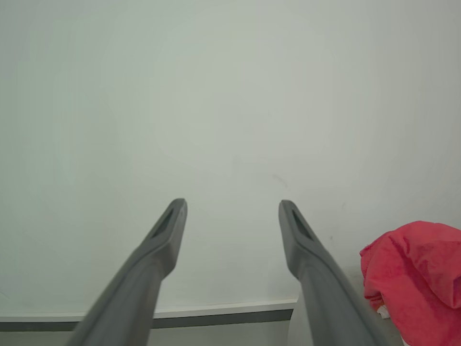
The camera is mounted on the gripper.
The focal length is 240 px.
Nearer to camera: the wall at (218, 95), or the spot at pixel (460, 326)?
the spot at pixel (460, 326)
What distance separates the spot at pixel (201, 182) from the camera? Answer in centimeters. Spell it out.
fifty-nine centimetres
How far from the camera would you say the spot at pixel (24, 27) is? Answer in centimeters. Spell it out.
fifty-three centimetres
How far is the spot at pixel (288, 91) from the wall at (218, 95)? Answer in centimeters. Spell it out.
sixteen centimetres
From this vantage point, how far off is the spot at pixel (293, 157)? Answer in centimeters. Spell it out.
fifty-seven centimetres
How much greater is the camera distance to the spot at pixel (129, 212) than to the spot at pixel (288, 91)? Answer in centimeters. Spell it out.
eight centimetres
